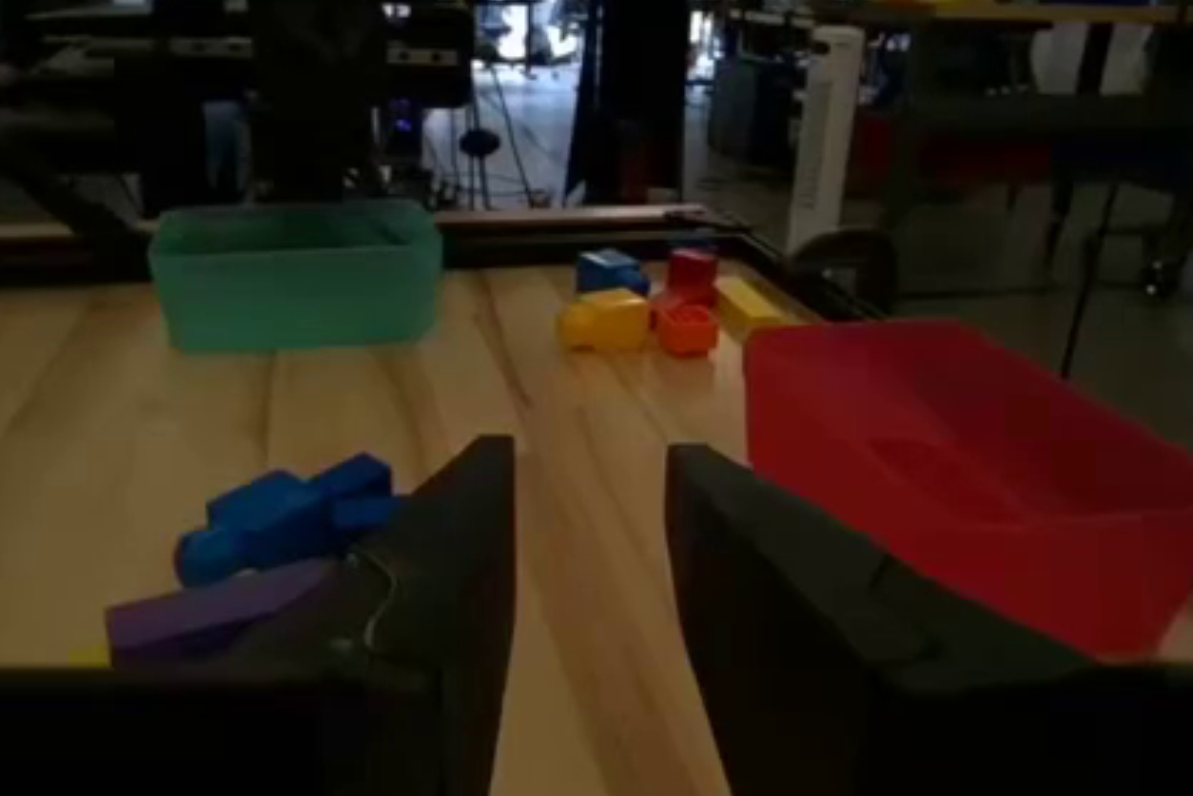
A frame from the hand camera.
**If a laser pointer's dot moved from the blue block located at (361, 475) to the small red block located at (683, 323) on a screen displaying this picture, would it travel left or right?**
right

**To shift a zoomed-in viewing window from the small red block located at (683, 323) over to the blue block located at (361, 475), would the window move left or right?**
left

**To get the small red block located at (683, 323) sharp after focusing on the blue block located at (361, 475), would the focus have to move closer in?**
no

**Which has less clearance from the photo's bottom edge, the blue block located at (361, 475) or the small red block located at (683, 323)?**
the blue block

